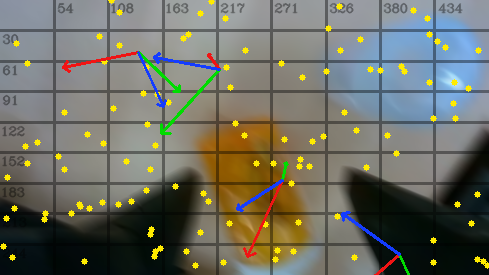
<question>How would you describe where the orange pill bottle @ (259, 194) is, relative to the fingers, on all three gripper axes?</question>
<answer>About 0.5 centimeters to the left, 0.4 centimeters down and 0.2 centimeters back.</answer>
